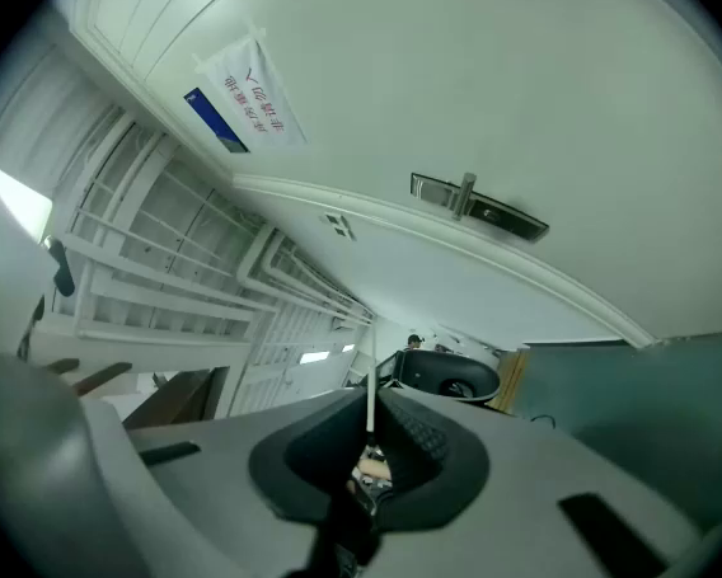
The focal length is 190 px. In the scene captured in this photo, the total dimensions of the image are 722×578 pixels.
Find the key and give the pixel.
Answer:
(370,383)

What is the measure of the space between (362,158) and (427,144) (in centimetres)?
18.1

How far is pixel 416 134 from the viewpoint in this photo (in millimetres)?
311

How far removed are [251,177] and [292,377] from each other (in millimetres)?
3074

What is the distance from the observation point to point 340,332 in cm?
389.5

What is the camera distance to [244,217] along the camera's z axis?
151.8 cm

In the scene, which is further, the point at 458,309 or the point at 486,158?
the point at 458,309

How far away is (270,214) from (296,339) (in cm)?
220.4

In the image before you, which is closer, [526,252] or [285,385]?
[526,252]

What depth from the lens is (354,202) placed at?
25.51 inches

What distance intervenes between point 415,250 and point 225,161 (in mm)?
1009

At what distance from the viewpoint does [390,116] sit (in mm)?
296

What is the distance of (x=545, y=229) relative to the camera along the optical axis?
0.328m

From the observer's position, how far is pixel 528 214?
329mm

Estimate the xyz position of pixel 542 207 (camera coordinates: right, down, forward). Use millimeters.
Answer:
(382, -177, 292)

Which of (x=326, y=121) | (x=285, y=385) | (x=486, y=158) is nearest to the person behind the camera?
(x=486, y=158)

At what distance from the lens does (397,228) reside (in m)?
0.648

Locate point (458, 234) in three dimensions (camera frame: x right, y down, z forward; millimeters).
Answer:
(298, -171, 538)
